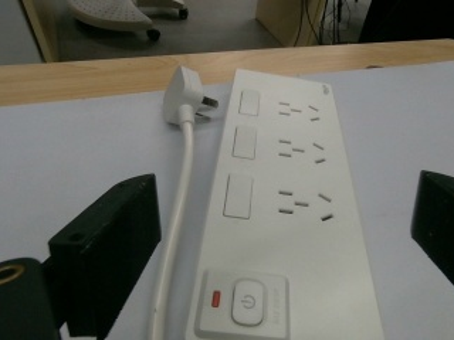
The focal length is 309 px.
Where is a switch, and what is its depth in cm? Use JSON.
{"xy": [247, 309], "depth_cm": 12.9}
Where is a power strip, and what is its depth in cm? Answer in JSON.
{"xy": [287, 197], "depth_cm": 17.5}
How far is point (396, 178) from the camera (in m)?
0.238
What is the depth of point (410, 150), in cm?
26.4
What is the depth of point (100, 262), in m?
0.067
